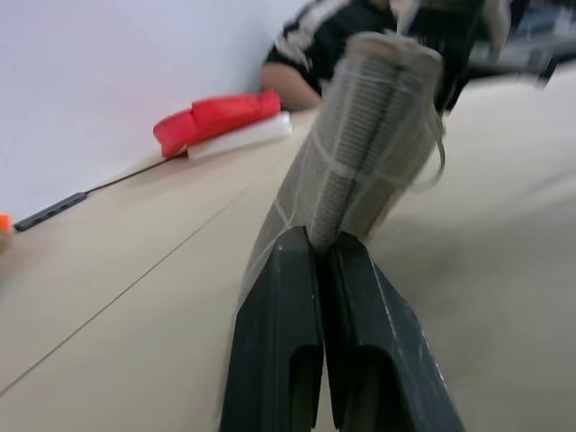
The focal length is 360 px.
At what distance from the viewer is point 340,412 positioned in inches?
2.65

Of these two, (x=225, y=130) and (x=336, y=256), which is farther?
(x=225, y=130)

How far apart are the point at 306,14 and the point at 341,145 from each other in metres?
1.139

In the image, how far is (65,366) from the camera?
9.01 inches

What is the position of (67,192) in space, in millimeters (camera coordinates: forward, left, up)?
(653, 404, 45)

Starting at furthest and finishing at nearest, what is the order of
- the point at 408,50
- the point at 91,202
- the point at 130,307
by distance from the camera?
the point at 91,202 > the point at 130,307 > the point at 408,50

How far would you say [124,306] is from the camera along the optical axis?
10.71 inches

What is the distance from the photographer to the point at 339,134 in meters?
0.074

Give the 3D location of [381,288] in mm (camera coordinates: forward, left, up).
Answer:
(67, -18, -14)

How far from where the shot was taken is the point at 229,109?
632 millimetres

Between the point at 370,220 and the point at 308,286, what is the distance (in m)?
0.029

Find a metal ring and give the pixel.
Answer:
(439, 157)

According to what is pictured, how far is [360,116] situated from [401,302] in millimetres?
37

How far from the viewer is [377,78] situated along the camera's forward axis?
0.222 ft

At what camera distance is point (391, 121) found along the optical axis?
0.229 ft

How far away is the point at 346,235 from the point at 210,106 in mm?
587

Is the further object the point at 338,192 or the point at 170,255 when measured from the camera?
the point at 170,255

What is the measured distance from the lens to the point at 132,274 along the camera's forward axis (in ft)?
1.039
